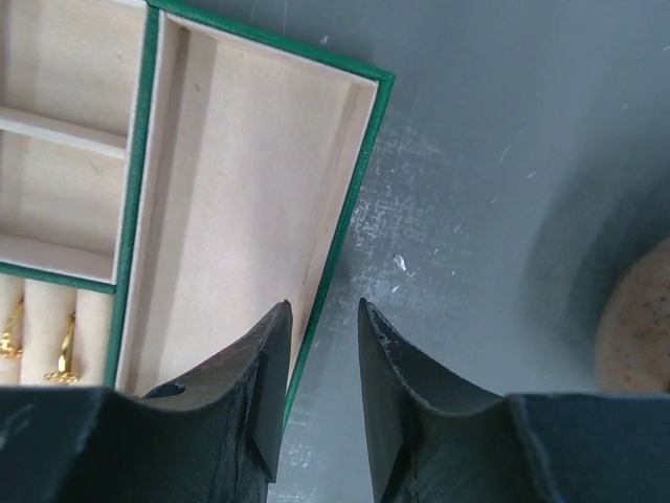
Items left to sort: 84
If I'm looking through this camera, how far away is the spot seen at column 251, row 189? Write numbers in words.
fifteen centimetres

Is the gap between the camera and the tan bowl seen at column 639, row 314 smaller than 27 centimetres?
yes

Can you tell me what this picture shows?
A black two-fingered gripper is above a grey surface, near a cream-lined, green-edged box with compartments and small gold-coloured pieces, with part of a rounded tan object at the right.

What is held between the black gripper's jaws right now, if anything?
Nothing, the jaws look empty.

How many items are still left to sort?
There are 84 items left to sort.

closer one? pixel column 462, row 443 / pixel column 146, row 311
pixel column 462, row 443

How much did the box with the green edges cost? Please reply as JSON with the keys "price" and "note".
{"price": null, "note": "The price can't be told from the photo."}

